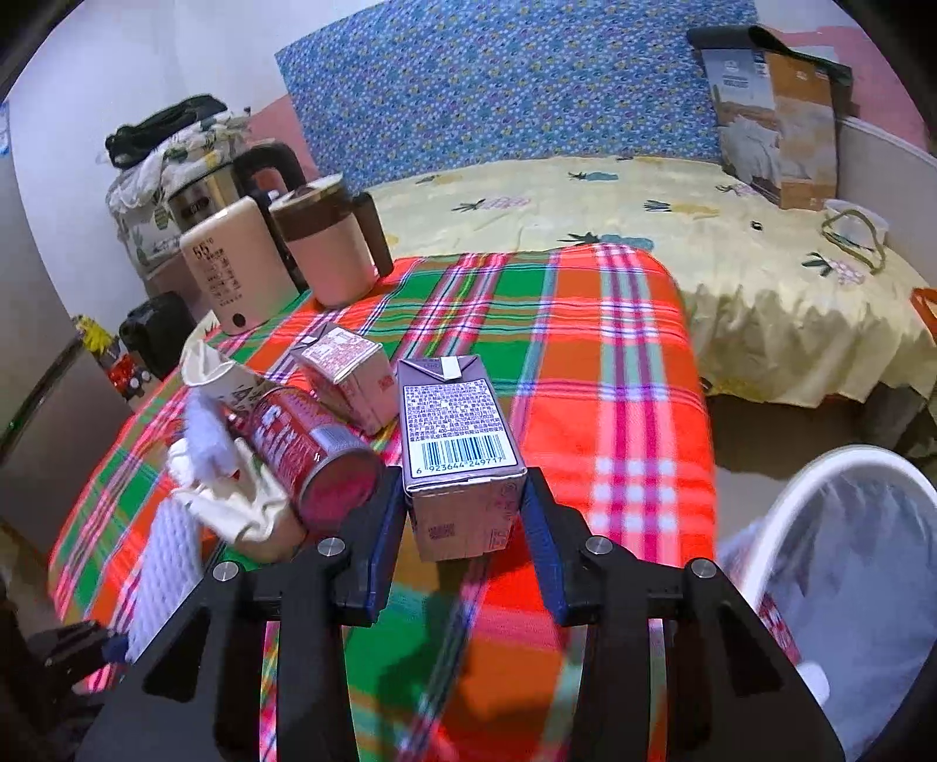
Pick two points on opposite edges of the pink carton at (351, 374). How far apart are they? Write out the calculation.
Physical span: about 7.4 cm
Edges: (324, 333), (386, 426)
Apparent span = sqrt((386 - 324)^2 + (426 - 333)^2) = 112 px
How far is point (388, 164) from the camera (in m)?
1.235
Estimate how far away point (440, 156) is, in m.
1.183
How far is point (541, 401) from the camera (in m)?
0.213
